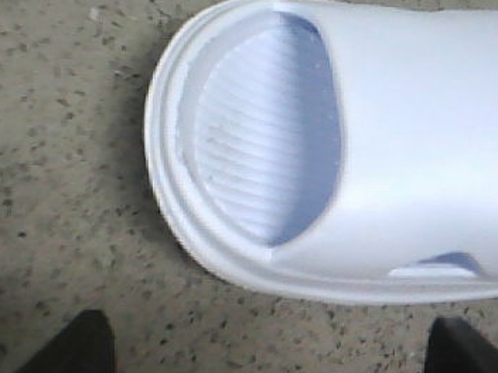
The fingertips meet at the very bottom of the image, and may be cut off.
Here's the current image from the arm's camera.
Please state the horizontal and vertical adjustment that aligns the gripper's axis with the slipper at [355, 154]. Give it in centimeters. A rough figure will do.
2 centimetres right, then 1 centimetre up
